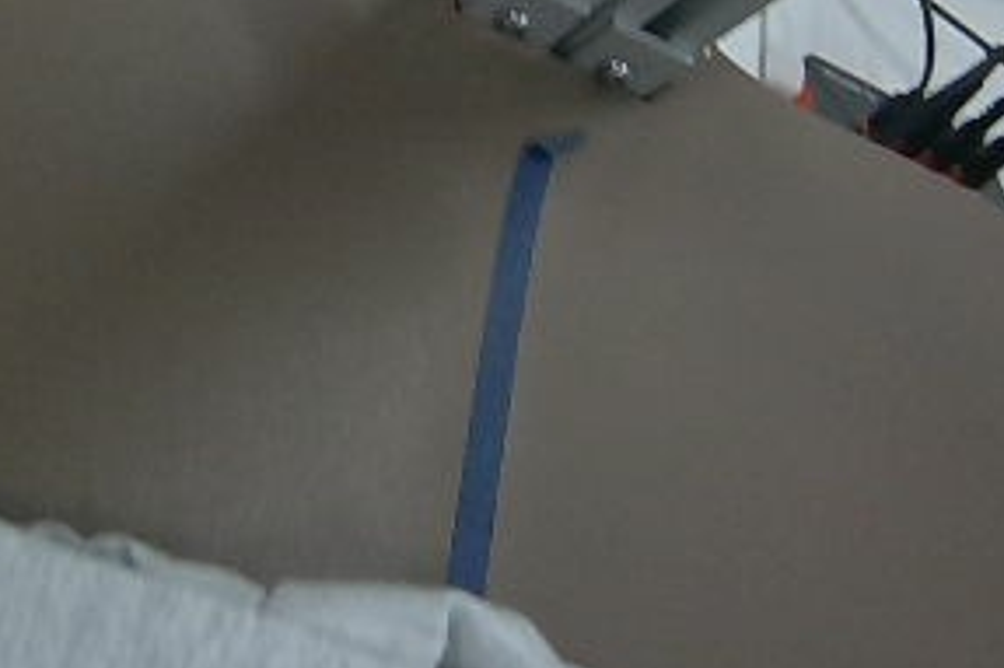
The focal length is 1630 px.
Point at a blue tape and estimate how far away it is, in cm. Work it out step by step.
Position in the image: (529, 180)
Edges: (458, 586), (548, 141)
Size in the image = sqrt((548 - 458)^2 + (586 - 141)^2) = 454 px
Real size: about 10.9 cm
Distance from the camera = focal length * real size / size in the image = 1630 * 10.9 / 454 = 39.1 cm
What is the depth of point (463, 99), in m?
0.39
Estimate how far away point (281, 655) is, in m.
0.34
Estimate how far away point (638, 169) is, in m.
0.41
